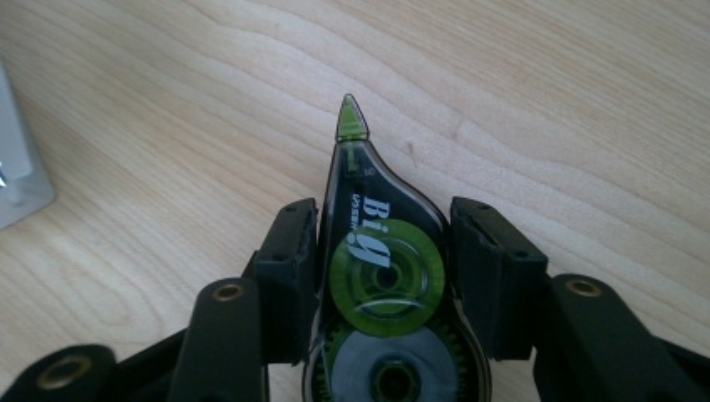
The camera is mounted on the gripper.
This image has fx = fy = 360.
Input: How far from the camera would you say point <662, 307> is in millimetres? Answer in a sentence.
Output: The distance between the camera and point <662, 307> comes out to 121 mm.
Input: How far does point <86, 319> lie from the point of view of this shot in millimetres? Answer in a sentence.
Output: From the viewpoint of this photo, point <86, 319> is 124 mm away.
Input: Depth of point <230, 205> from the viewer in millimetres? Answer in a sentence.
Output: Measured from the camera, point <230, 205> is 133 mm away.
